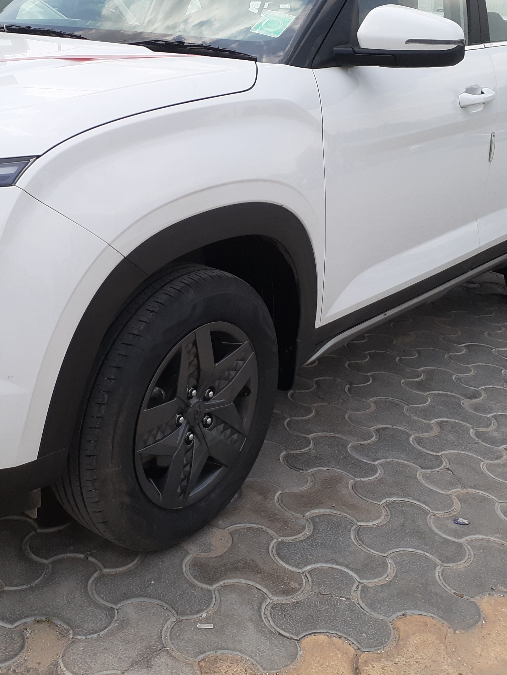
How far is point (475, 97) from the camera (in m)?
2.788
